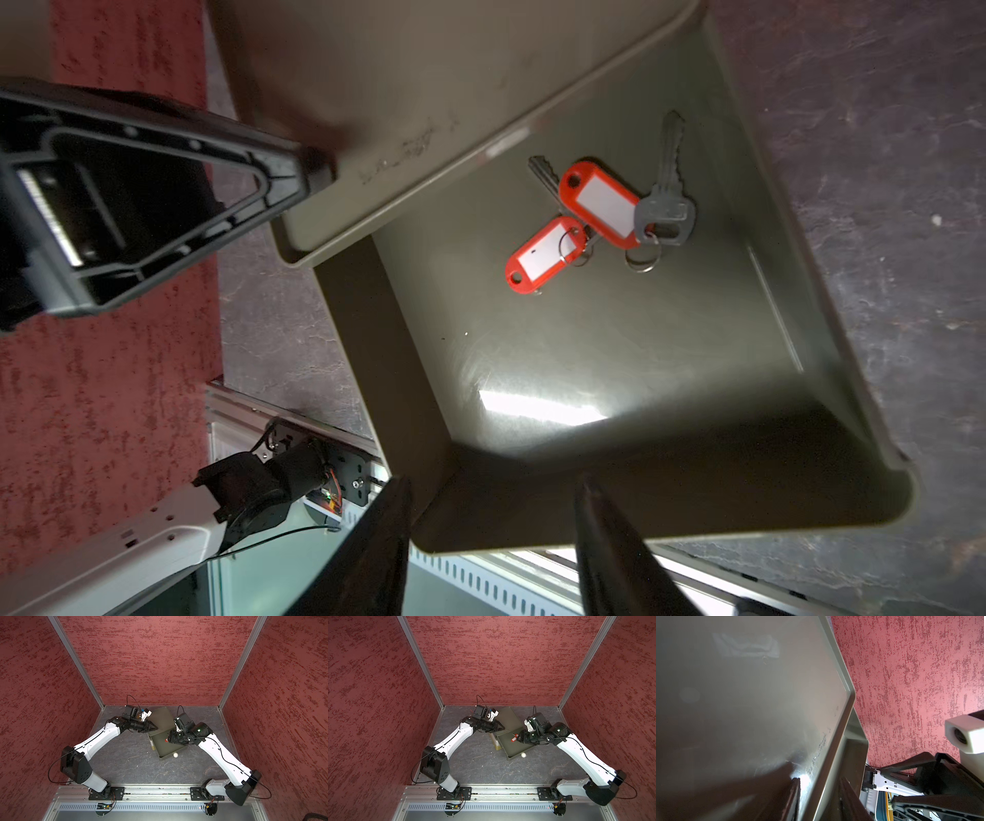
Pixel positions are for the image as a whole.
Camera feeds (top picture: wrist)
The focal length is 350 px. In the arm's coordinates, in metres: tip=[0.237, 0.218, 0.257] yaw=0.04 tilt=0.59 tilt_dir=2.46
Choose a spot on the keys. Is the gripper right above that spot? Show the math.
Keys: at (600, 208)
Where the gripper would land: (576, 383)
Offset right in the image ≈ 0.011 m
Offset up in the image ≈ 0.086 m
Image right, in the arm's axes = (cos(yaw), sin(yaw)) = (cos(0.04), sin(0.04)) = (0.999, 0.040)
Image up, in the arm's axes = (-sin(yaw), cos(yaw)) = (-0.040, 0.999)
Move = offset right · image right + offset up · image up = 0.011 · (0.999, 0.040) + 0.086 · (-0.040, 0.999) = (0.008, 0.086) m
New position = tip + move = (0.237, 0.218) + (0.008, 0.086) = (0.245, 0.304) m
Length of the move = √(0.008² + 0.086²) = 0.086 m
Lined up (within 0.02 m)? 0.086 ≥ 0.02, so no
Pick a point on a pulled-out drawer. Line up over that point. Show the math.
Pulled-out drawer: at (533, 346)
Where the gripper would land: (576, 383)
Offset right in the image ≈ -0.024 m
Offset up in the image ≈ 0.017 m
Image right, in the arm's axes = (cos(yaw), sin(yaw)) = (cos(0.04), sin(0.04)) = (0.999, 0.040)
Image up, in the arm's axes = (-sin(yaw), cos(yaw)) = (-0.040, 0.999)
Move = offset right · image right + offset up · image up = -0.024 · (0.999, 0.040) + 0.017 · (-0.040, 0.999) = (-0.025, 0.016) m
New position = tip + move = (0.237, 0.218) + (-0.025, 0.016) = (0.212, 0.234) m
Length of the move = √((-0.025)² + 0.016²) = 0.030 m
Already lined up (within 0.02 m)? 0.030 ≥ 0.02, so no
